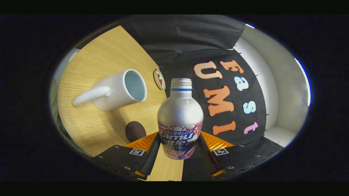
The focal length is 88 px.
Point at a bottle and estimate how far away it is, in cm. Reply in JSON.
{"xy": [180, 119], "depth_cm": 10.0}
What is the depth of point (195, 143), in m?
0.123
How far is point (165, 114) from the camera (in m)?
0.107
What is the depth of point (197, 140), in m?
0.128
